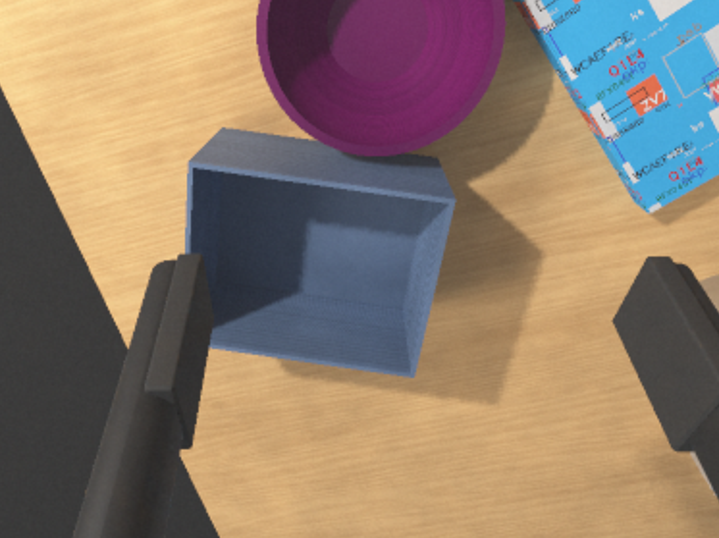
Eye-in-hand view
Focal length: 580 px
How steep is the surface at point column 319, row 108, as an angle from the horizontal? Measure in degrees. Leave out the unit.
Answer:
59
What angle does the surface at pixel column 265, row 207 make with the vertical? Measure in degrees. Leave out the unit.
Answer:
90
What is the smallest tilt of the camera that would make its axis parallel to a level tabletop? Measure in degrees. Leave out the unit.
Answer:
63
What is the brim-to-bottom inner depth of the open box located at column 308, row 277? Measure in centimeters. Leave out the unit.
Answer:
6.5
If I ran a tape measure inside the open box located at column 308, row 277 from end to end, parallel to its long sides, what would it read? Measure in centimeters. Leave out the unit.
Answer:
11.3
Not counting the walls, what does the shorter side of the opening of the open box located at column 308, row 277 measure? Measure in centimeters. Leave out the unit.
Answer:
9.1
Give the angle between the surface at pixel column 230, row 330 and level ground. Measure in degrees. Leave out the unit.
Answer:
90
